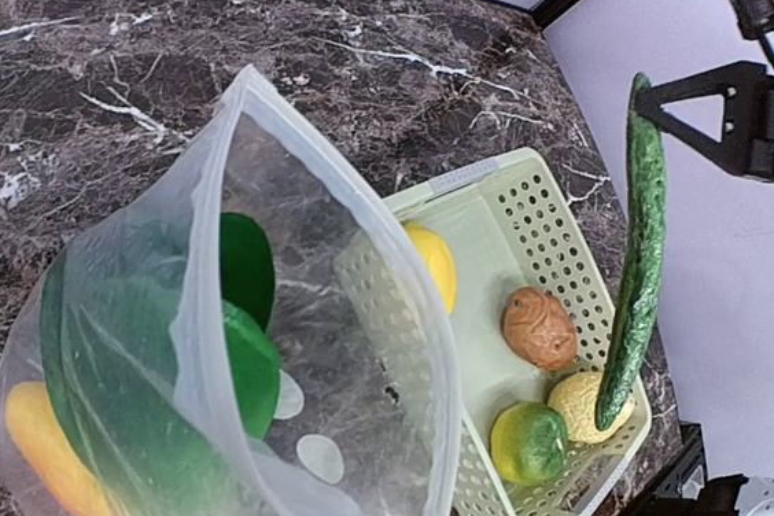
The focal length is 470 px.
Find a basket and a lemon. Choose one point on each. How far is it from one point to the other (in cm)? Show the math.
Basket: at (501, 214), depth ≈ 44.2 cm
Lemon: at (434, 246), depth ≈ 34.0 cm
Offset in the image plane ≈ 10.0 cm
Depth offset = 44.2 - 34.0 = 10.2 cm
Straight-line distance = √(offset in the image plane² + depth offset²) = √(10.0² + 10.2²) = 14.3 cm
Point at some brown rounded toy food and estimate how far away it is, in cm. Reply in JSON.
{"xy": [537, 325], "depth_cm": 38.0}
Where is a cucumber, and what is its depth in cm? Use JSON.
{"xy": [647, 170], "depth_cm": 23.8}
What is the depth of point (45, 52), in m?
0.303
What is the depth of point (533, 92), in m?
0.555
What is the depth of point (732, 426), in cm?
52.4
